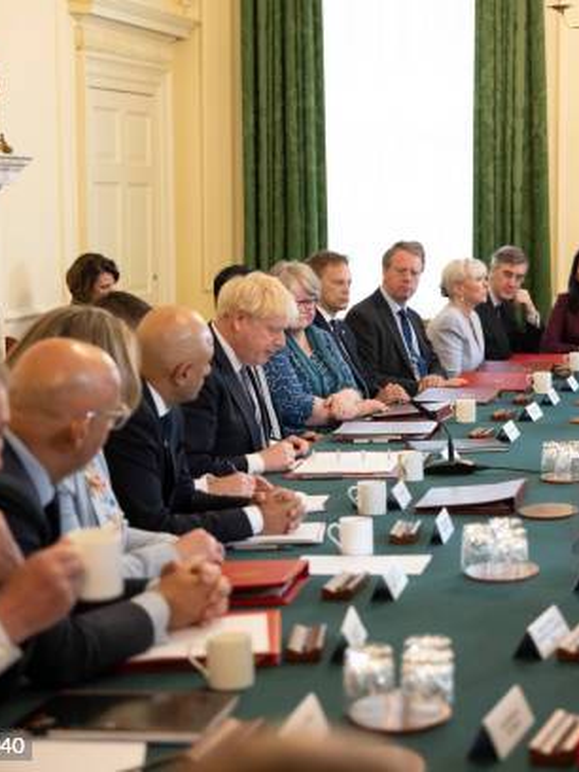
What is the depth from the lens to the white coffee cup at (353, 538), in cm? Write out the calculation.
Opposite edges: (328, 535), (374, 535)
Physical span across the line of sight ≈ 10.9 cm
Apparent span = 374 − 328 = 46 px
Focal length ≈ 1510 px
Depth = focal length × physical span / apparent span = 1510 × 10.9 / 46 = 357.8 cm
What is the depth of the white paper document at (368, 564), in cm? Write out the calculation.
Opposite edges: (308, 565), (429, 564)
Physical span across the line of sight ≈ 27.9 cm
Apparent span = √((429 − 308)² + (565 − 564)²) = 121 px
Depth = focal length × physical span / apparent span = 1510 × 27.9 / 121 = 348.2 cm
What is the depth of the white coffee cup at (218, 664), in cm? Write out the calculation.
Opposite edges: (189, 658), (254, 658)
Physical span across the line of sight ≈ 11.0 cm
Apparent span = 254 − 189 = 65 px
Depth = focal length × physical span / apparent span = 1510 × 11.0 / 65 = 255.5 cm
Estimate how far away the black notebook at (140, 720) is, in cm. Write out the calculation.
Opposite edges: (23, 717), (228, 715)
Physical span across the line of sight ≈ 32.4 cm
Apparent span = √((228 − 23)² + (717 − 715)²) = 205 px
Depth = focal length × physical span / apparent span = 1510 × 32.4 / 205 = 238.7 cm
